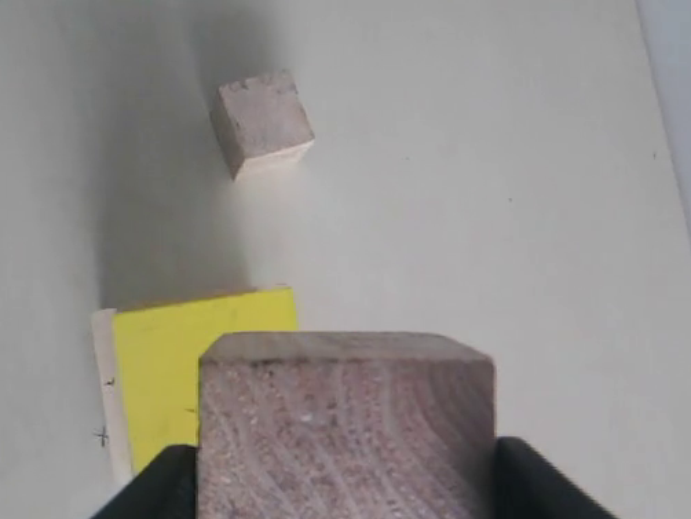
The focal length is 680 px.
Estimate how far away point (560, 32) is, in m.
0.444
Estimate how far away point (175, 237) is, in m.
0.363
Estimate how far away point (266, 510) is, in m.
0.103
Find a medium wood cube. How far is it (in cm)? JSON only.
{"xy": [347, 441], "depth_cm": 10.4}
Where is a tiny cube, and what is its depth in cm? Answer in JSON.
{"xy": [259, 117], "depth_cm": 33.9}
